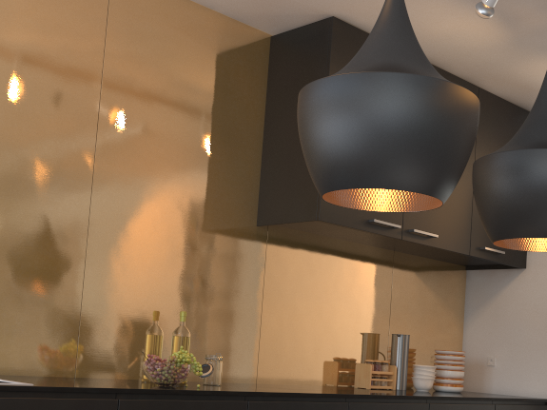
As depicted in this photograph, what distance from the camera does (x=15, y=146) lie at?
3679mm

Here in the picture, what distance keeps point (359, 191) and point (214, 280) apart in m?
2.36

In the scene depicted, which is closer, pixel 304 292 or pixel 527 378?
pixel 304 292

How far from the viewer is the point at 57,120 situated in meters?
3.82

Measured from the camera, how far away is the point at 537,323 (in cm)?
533

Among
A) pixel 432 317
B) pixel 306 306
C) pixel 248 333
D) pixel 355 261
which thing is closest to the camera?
pixel 248 333

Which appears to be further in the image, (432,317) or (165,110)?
(432,317)

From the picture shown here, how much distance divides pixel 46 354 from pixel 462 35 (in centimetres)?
264

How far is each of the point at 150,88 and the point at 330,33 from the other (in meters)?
0.95

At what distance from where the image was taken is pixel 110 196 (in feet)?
13.0

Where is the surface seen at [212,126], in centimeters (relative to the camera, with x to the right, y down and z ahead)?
(-31, -40, 441)

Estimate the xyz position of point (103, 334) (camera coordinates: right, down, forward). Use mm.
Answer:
(-780, 594, 3868)

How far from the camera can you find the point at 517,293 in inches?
216

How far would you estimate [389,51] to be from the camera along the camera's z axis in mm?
1855

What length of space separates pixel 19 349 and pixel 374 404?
1.67 m

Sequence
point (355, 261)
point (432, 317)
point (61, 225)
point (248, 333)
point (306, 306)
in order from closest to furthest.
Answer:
1. point (61, 225)
2. point (248, 333)
3. point (306, 306)
4. point (355, 261)
5. point (432, 317)

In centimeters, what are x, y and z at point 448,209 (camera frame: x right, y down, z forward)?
(103, 3, 493)

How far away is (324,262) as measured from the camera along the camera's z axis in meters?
4.87

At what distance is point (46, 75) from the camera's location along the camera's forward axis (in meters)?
3.81

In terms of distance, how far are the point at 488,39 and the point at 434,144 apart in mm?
2976

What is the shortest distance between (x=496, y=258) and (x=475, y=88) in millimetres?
1056

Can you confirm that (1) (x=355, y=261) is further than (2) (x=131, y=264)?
Yes

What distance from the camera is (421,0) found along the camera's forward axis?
4123 millimetres
